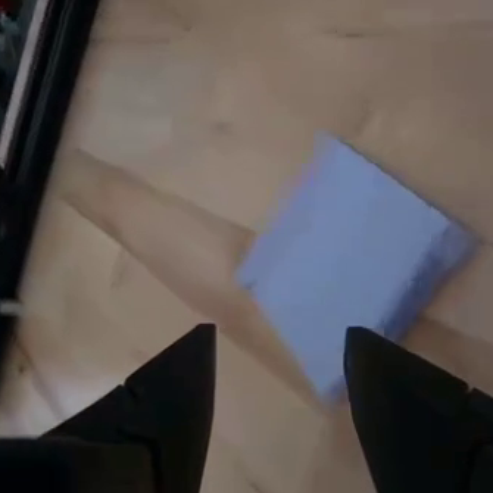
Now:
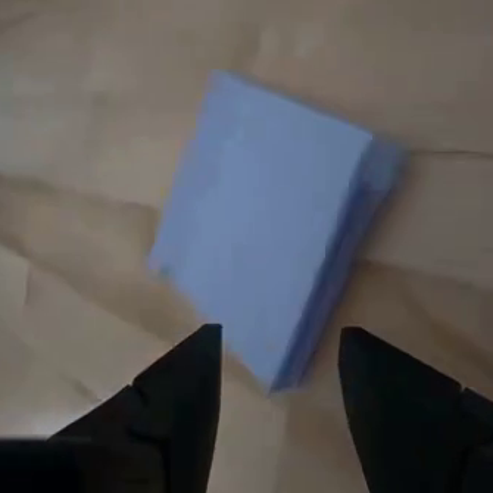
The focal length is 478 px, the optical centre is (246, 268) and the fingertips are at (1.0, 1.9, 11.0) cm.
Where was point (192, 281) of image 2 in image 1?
[272, 302]
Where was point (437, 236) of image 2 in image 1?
[486, 309]
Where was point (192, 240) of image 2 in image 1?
[280, 268]
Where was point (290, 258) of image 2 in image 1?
[363, 301]
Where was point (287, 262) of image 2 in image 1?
[360, 304]
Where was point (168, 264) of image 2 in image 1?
[253, 282]
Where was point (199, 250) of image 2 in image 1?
[285, 278]
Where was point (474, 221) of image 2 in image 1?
out of view
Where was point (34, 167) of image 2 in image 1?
[144, 168]
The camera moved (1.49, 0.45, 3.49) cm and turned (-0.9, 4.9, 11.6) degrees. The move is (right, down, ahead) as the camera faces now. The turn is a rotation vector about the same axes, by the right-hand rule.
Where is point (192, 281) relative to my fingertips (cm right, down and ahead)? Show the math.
Same point in image 1: (272, 302)
Lens distortion: small
With the camera's turn undone = (272, 302) rotated by (0.9, -4.9, -11.6) degrees = (237, 293)
Shift in x = 237 - 192 = 45 px
Pixels from centre = 237 - 246 = -9 px
Depth = (focal length · move right - pixels from centre · move ahead) / shift = (478 · 1.49 - (-9) · 3.49) / 45 = (712.22 - (-31.41)) / 45 = 743.63 / 45 = 16.5 cm
Right of the camera = (x - centre x) · depth / focal length = (192 - 246) · 16.5 / 478 = -1.9 cm
Down from the camera = (y - centre y) · depth / focal length = (281 - 268) · 16.5 / 478 = 0.4 cm
Offset = (right, down, depth) - fingertips = (-1.9, 0.4, 16.5) - (1.0, 1.9, 11.0) = (-2.9, -1.5, 5.5) cm
Would closing now pinch that exact spot? no
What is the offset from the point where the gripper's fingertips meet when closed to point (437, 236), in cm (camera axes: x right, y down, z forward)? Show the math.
Same point in image 1: (486, 309)
Lens distortion: small
With the camera's turn undone = (486, 309) rotated by (0.9, -4.9, -11.6) degrees = (439, 257)
Shift in y = 257 - 236 = 21 px
Pixels from centre = 257 - 268 = -11 px
Depth = (focal length · move down - pixels from centre · move ahead) / shift = (478 · 0.45 - (-11) · 3.49) / 21 = (215.1 - (-38.39)) / 21 = 253.49 / 21 = 12.1 cm
Right of the camera = (x - centre x) · depth / focal length = (437 - 246) · 12.1 / 478 = 4.8 cm
Down from the camera = (y - centre y) · depth / focal length = (236 - 268) · 12.1 / 478 = -0.8 cm
Offset = (right, down, depth) - fingertips = (4.8, -0.8, 12.1) - (1.0, 1.9, 11.0) = (3.8, -2.7, 1.1) cm
Would closing now pinch that exact spot? no
